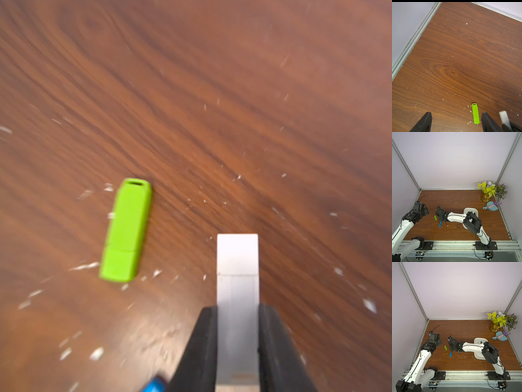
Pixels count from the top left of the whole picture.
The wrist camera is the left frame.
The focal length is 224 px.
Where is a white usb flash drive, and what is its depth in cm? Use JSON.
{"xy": [237, 262], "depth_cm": 9.1}
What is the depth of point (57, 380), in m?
0.13
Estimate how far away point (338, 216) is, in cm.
14.4
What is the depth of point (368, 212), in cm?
14.5
